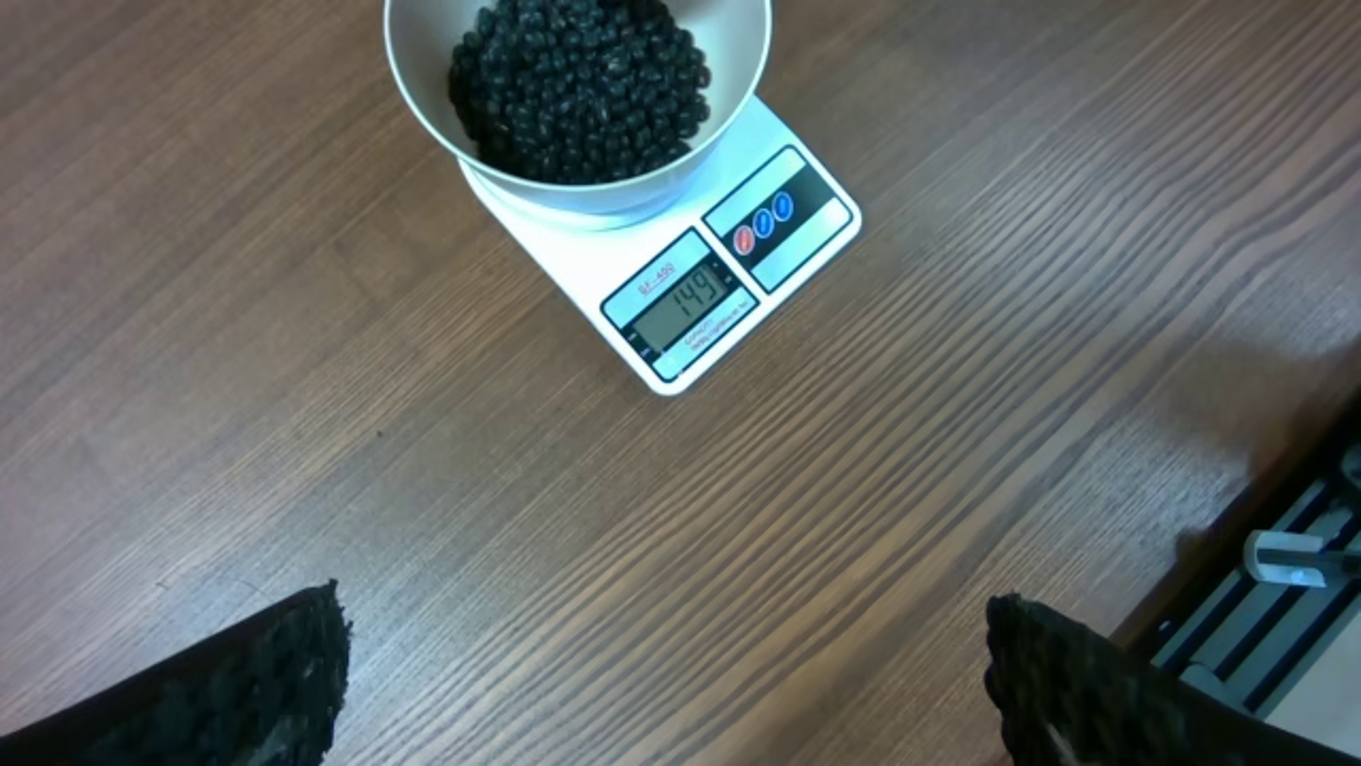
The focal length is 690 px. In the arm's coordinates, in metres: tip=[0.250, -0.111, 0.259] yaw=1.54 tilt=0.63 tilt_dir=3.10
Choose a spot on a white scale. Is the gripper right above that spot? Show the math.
White scale: at (683, 277)
Where the gripper would land: (676, 536)
Error right in the image ~ 0.003 m
Error up in the image ~ 0.134 m
Image right, in the arm's axes = (cos(yaw), sin(yaw)) = (cos(1.54), sin(1.54)) = (0.031, 1.000)
Image up, in the arm's axes = (-sin(yaw), cos(yaw)) = (-1.000, 0.031)
Move = error right * image right + error up * image up = 0.003 * (0.031, 1.000) + 0.134 * (-1.000, 0.031) = (-0.134, 0.007) m
Goal = tip + move = (0.250, -0.111) + (-0.134, 0.007) = (0.116, -0.104) m
Length of the move = sqrt((-0.134)**2 + 0.007**2) = 0.134 m
Lined up (within 0.02 m)? 0.134 >= 0.02, so no
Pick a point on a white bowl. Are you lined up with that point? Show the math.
White bowl: at (738, 52)
Where the gripper would land: (676, 536)
Error right in the image ~ 0.028 m
Error up in the image ~ 0.229 m
Image right, in the arm's axes = (cos(yaw), sin(yaw)) = (cos(1.54), sin(1.54)) = (0.031, 1.000)
Image up, in the arm's axes = (-sin(yaw), cos(yaw)) = (-1.000, 0.031)
Move = error right * image right + error up * image up = 0.028 * (0.031, 1.000) + 0.229 * (-1.000, 0.031) = (-0.228, 0.035) m
Goal = tip + move = (0.250, -0.111) + (-0.228, 0.035) = (0.022, -0.076) m
Length of the move = sqrt((-0.228)**2 + 0.035**2) = 0.231 m
Lined up (within 0.02 m)? 0.231 >= 0.02, so no
